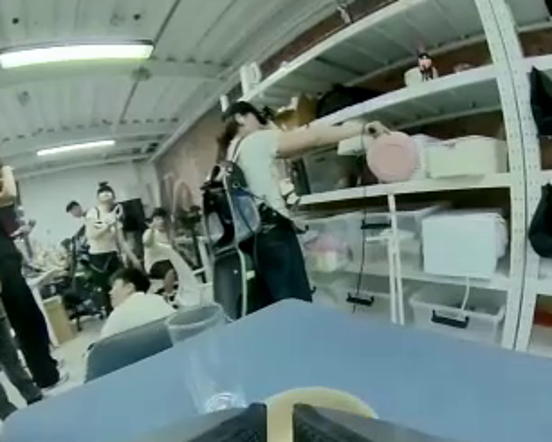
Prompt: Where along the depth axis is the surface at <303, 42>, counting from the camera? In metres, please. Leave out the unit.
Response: 2.36

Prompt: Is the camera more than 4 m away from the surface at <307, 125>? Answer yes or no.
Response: no

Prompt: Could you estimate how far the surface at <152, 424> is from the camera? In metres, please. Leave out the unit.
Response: 0.25

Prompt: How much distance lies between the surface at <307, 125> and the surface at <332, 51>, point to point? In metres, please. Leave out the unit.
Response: 0.46

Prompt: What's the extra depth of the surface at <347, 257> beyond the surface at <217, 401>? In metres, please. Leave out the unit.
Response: 1.24

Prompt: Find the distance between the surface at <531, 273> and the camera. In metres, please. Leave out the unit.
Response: 0.81

